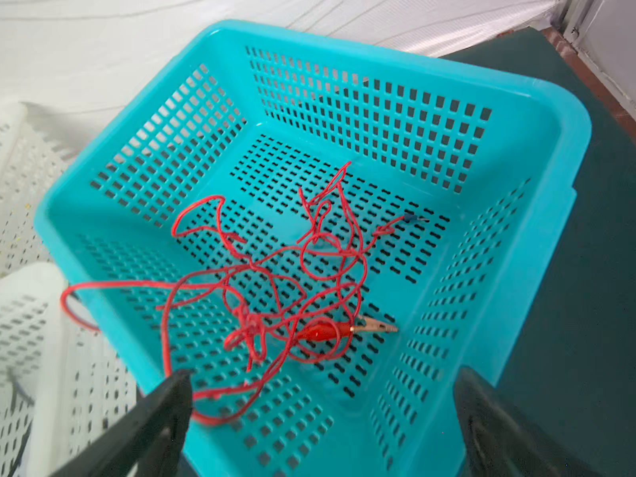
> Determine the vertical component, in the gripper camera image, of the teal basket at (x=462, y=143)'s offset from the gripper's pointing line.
2.0 inches up
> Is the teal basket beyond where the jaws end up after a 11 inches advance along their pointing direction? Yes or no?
no
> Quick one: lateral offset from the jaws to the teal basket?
4.6 inches to the right
